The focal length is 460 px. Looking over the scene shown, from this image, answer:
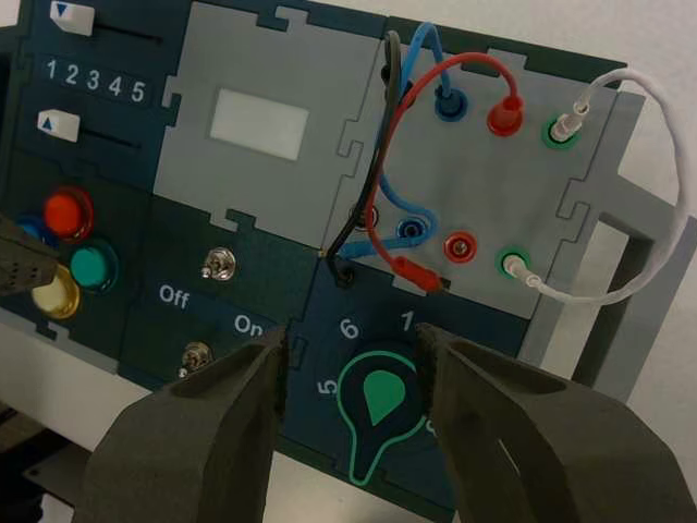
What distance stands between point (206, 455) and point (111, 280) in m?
0.216

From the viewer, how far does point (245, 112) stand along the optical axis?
226 mm

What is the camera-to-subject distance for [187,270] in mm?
243

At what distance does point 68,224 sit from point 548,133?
0.248m

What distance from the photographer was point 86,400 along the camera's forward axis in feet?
1.244

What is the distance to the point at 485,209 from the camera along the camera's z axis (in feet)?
0.672

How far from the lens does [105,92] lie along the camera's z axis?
242 millimetres

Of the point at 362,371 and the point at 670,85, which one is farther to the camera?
the point at 670,85

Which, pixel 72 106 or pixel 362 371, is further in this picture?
pixel 72 106

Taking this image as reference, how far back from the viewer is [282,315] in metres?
0.233

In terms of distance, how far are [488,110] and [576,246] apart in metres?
0.068

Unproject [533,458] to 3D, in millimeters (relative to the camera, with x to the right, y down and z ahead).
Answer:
(30, 32, 76)

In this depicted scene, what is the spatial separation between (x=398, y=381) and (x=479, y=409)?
4.21 inches

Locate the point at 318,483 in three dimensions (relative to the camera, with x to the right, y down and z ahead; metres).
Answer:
(-0.022, 0.158, 0.327)

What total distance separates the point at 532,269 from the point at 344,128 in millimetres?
104

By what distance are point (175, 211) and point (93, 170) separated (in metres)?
0.057

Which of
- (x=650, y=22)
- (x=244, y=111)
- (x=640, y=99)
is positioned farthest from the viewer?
(x=650, y=22)

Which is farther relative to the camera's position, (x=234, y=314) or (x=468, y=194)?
(x=234, y=314)

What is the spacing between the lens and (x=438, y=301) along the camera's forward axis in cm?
21.4

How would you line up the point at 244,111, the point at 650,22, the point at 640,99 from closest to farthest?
the point at 640,99 < the point at 244,111 < the point at 650,22

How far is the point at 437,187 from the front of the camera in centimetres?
20.9

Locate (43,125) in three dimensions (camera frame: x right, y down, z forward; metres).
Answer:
(-0.163, -0.073, 0.237)

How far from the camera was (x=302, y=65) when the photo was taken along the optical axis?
21.7 centimetres
